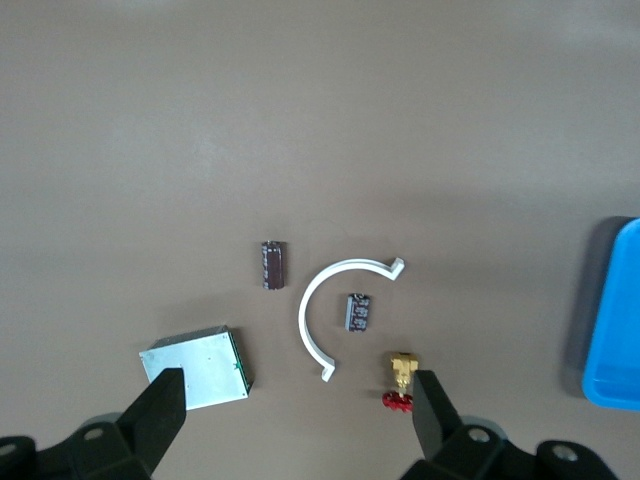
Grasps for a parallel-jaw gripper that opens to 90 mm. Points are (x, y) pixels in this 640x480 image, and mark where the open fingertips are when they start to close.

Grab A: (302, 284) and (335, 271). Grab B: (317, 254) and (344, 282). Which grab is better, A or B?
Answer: B

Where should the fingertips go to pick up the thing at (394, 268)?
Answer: [[301, 282], [319, 293]]

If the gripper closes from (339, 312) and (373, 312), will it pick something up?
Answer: Yes

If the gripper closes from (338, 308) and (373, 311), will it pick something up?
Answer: Yes

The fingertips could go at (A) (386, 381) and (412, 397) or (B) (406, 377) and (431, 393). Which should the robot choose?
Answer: A

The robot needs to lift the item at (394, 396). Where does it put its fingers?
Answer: [[385, 374], [412, 378]]

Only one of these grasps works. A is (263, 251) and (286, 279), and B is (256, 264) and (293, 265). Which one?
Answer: B

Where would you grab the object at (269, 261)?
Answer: [[258, 263], [291, 263]]

